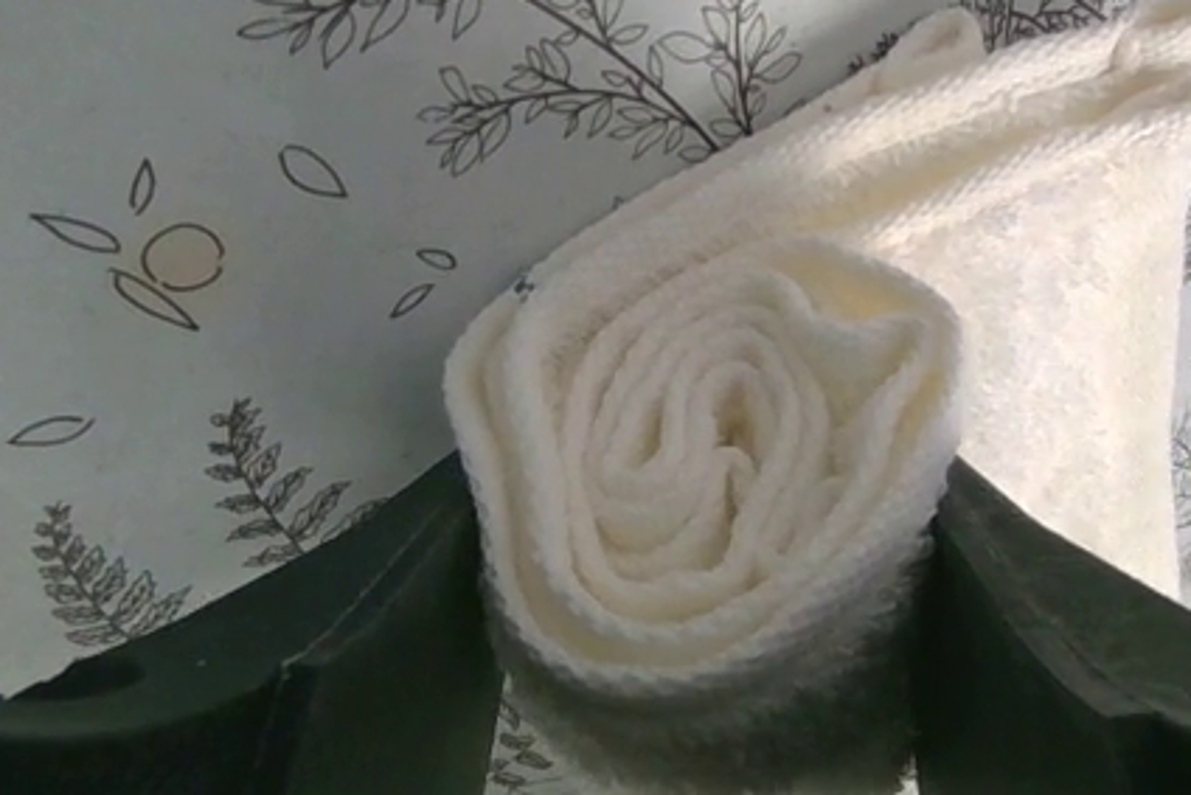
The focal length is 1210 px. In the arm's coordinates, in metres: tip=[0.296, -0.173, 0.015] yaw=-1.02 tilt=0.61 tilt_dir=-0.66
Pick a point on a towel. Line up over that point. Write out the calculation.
Towel: at (877, 299)
Where the gripper would land: (646, 386)
Gap right in the picture ≈ 0.015 m
Gap up in the picture ≈ 0.025 m
Picture right, in the arm's axes = (cos(yaw), sin(yaw)) = (cos(-1.02), sin(-1.02)) = (0.523, -0.852)
Picture up, in the arm's axes = (-sin(yaw), cos(yaw)) = (0.852, 0.523)
Move = gap right · picture right + gap up · picture up = 0.015 · (0.523, -0.852) + 0.025 · (0.852, 0.523) = (0.029, 0.000) m
Goal = tip + move = (0.296, -0.173) + (0.029, 0.000) = (0.325, -0.173) m
Length of the move = √(0.029² + 0.000²) = 0.029 m
Lined up already (within 0.02 m)? 0.029 ≥ 0.02, so no
